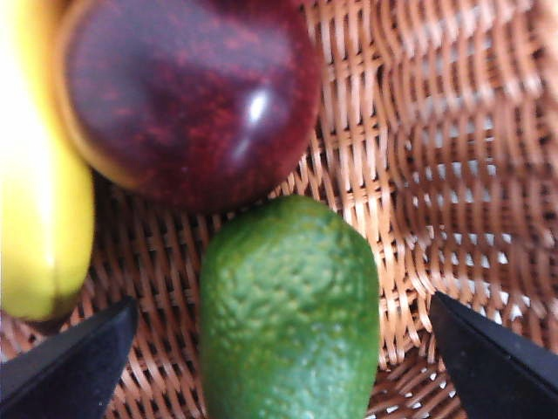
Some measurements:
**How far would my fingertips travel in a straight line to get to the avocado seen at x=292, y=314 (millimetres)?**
28 mm

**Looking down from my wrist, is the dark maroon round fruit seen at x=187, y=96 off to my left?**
yes

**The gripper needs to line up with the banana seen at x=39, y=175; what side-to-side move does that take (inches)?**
2.7 in left

